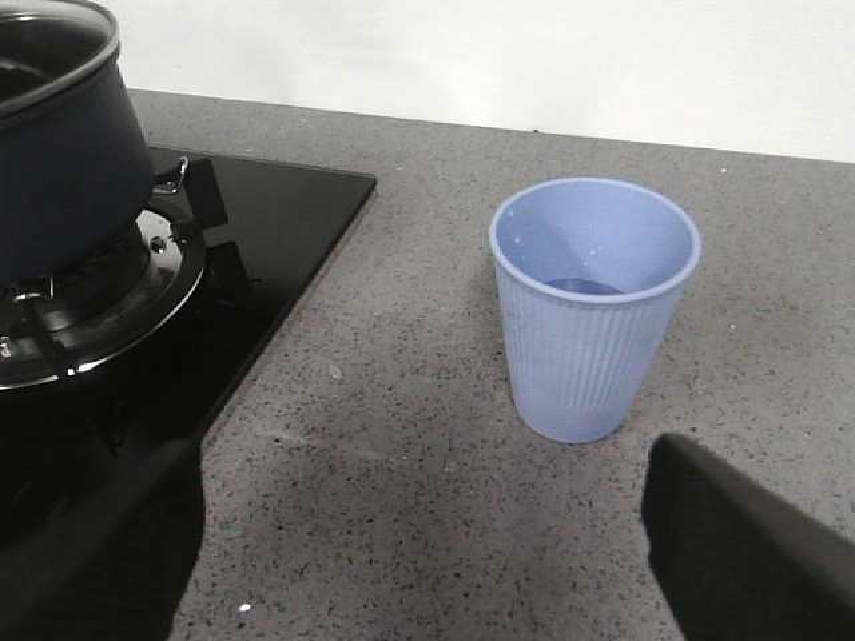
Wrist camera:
Q1. Would pulling the ribbed light blue cup toward the metal-rimmed lid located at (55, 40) mean dragging it to the left in the image?
A1. yes

Q2. Which vertical rule-of-thirds line is the ribbed light blue cup farther from: right or left?
A2. left

